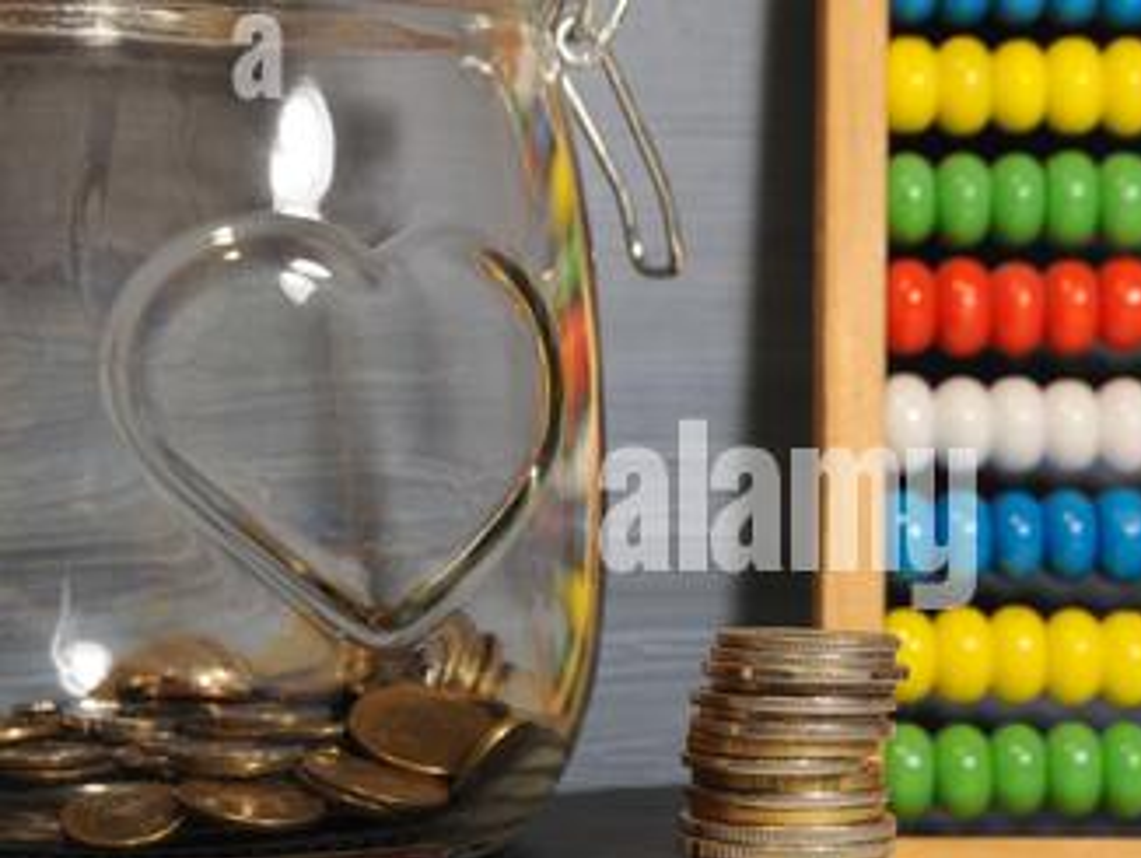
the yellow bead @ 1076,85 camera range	0.643 m
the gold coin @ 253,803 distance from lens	0.526 m
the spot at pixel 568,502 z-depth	0.563 m
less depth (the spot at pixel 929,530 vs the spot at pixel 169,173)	The spot at pixel 169,173
